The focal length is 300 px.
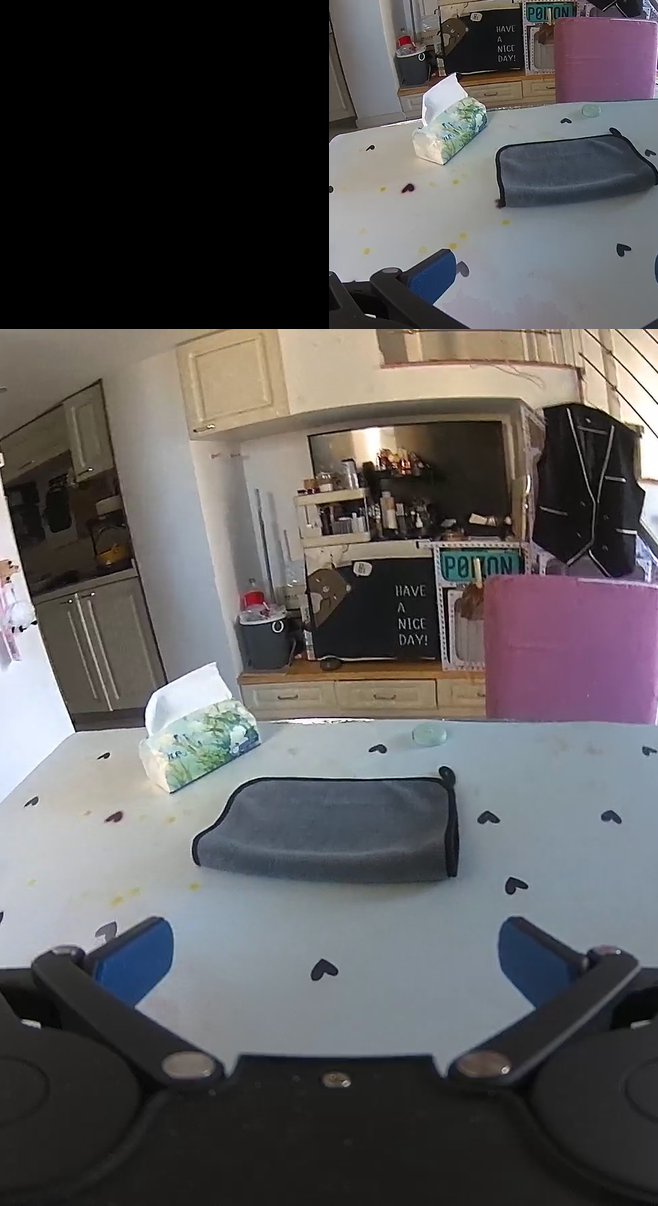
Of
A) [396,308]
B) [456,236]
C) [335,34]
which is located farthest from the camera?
[335,34]

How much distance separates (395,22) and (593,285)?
2.422 metres

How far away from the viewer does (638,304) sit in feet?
1.140

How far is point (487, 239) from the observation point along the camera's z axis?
1.572 ft

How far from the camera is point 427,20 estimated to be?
2374 mm

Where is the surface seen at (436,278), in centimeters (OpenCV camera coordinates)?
(-2.6, 4.9, 12.4)

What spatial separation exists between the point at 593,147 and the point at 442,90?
0.359 meters

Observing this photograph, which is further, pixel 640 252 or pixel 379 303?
pixel 640 252

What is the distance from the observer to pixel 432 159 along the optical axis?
64.9 cm

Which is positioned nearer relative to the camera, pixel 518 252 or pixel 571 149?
pixel 518 252

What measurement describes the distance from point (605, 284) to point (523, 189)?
0.705 feet

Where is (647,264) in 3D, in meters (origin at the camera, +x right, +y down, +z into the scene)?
(0.228, 0.151, 0.394)

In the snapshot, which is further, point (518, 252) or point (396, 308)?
point (518, 252)

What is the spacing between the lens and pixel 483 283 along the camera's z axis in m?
0.416

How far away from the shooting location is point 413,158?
0.682 m

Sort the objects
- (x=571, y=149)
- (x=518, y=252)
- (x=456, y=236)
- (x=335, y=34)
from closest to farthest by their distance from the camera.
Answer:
1. (x=518, y=252)
2. (x=456, y=236)
3. (x=571, y=149)
4. (x=335, y=34)

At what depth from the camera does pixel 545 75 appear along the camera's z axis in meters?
2.208

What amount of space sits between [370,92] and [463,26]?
0.899m

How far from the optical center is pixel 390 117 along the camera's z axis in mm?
2413

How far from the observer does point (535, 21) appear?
195.1 cm

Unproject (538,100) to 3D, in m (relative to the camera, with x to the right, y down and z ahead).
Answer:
(0.342, -0.511, 2.331)

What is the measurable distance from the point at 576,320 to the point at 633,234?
7.07 inches

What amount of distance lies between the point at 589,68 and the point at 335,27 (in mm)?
1912
